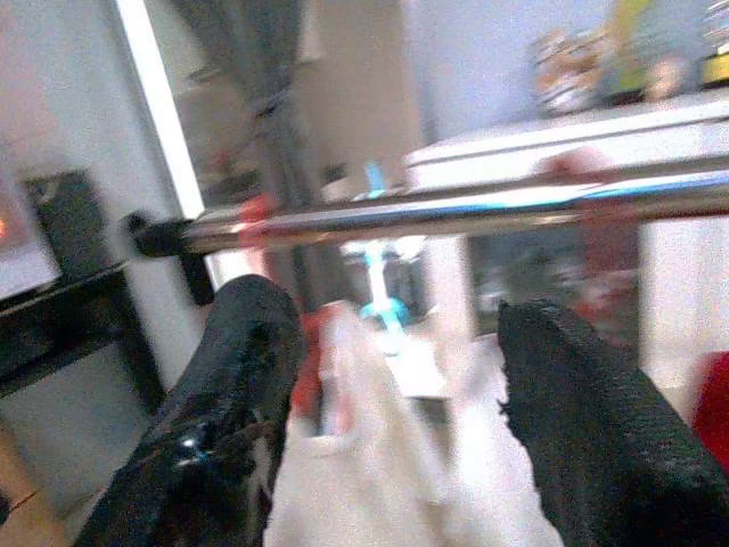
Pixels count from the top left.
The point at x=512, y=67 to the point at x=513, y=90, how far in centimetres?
4.2
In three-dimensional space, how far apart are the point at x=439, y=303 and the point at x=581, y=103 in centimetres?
45.6
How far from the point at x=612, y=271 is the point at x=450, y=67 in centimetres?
51.6
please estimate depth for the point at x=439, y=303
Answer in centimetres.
84.0
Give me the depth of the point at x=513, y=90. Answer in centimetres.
91.1
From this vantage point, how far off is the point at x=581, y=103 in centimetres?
84.5
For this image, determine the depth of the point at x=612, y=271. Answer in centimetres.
81.5
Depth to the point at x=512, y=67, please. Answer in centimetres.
89.7
